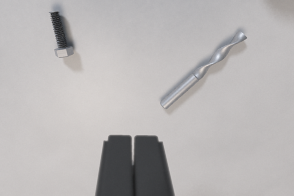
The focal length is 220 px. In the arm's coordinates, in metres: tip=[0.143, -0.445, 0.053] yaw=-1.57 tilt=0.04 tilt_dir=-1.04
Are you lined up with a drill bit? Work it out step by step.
Drill bit: at (201, 71)
Going straight down, the gripper lands at: (124, 67)
Gap right in the image ~ 0.061 m
Gap up in the image ~ -0.002 m
Image right, in the arm's axes = (cos(yaw), sin(yaw)) = (cos(-1.57), sin(-1.57)) = (0.001, -1.000)
Image up, in the arm's axes = (-sin(yaw), cos(yaw)) = (1.000, 0.001)
Move = gap right * image right + gap up * image up = 0.061 * (0.001, -1.000) + (-0.002) * (1.000, 0.001) = (-0.002, -0.061) m
Target = tip + move = (0.143, -0.445) + (-0.002, -0.061) = (0.141, -0.506) m
Distance to move = sqrt((-0.002)**2 + (-0.061)**2) = 0.061 m
Lined up (within 0.02 m)? 0.061 >= 0.02, so no
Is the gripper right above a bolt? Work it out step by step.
Bolt: at (60, 37)
Going straight down, the gripper lands at: (124, 67)
Gap right in the image ~ -0.049 m
Gap up in the image ~ 0.026 m
Image right, in the arm's axes = (cos(yaw), sin(yaw)) = (cos(-1.57), sin(-1.57)) = (0.001, -1.000)
Image up, in the arm's axes = (-sin(yaw), cos(yaw)) = (1.000, 0.001)
Move = gap right * image right + gap up * image up = -0.049 * (0.001, -1.000) + 0.026 * (1.000, 0.001) = (0.026, 0.049) m
Target = tip + move = (0.143, -0.445) + (0.026, 0.049) = (0.169, -0.396) m
Distance to move = sqrt(0.026**2 + 0.049**2) = 0.055 m
Lined up (within 0.02 m)? 0.055 >= 0.02, so no
